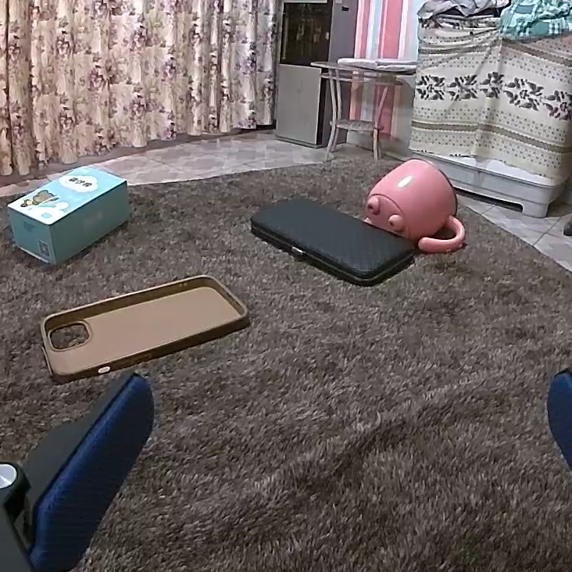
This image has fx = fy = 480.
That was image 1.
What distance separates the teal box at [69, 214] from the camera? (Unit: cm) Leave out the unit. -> 38.2
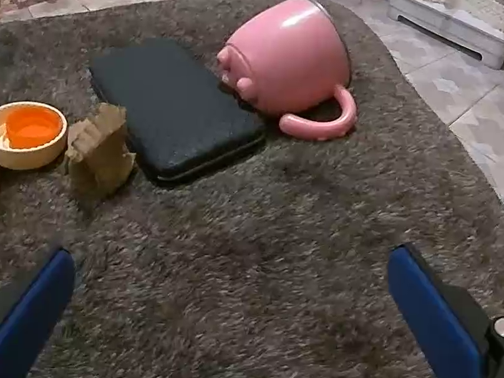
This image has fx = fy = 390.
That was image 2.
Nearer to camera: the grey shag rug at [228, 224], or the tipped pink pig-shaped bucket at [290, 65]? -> grey shag rug
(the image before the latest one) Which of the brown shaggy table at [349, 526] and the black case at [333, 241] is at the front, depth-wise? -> brown shaggy table
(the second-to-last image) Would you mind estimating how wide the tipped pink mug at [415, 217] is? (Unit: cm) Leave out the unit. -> 9.9
